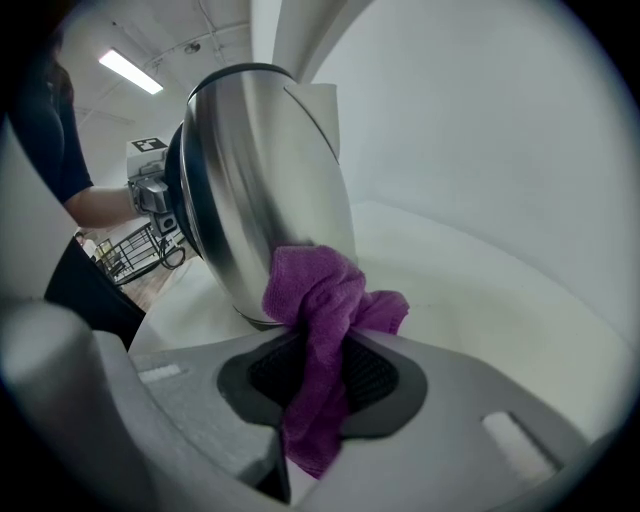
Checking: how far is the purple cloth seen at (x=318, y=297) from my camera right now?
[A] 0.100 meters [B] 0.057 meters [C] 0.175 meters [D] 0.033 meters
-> A
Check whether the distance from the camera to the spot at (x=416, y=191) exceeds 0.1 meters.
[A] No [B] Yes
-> B
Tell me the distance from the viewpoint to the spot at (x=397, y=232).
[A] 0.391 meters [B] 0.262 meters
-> B
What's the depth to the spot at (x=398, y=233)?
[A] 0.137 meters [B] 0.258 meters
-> B
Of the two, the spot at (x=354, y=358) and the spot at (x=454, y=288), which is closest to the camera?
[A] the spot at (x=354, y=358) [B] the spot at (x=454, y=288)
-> A
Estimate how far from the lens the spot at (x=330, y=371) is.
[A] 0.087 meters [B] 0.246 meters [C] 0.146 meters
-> A
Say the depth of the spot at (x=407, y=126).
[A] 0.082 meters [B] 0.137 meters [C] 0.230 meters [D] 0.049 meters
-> C
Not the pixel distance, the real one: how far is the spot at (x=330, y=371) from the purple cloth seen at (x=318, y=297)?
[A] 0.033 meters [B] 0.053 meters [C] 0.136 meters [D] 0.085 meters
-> B
